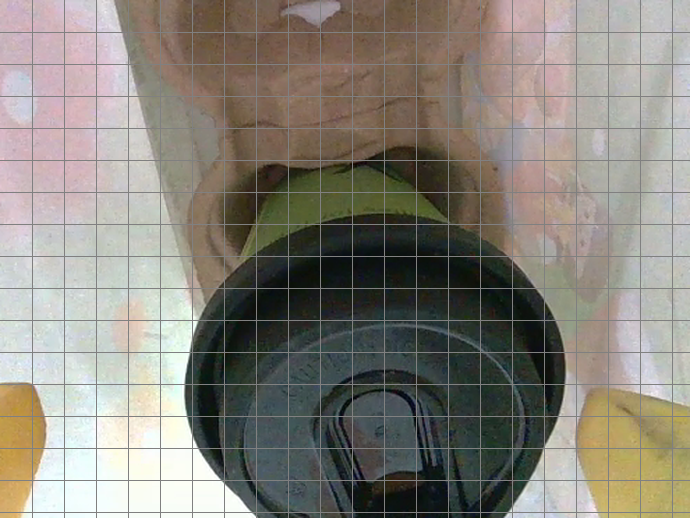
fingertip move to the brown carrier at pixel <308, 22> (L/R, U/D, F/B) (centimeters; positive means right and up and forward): [-0.2, 4.6, 13.7]
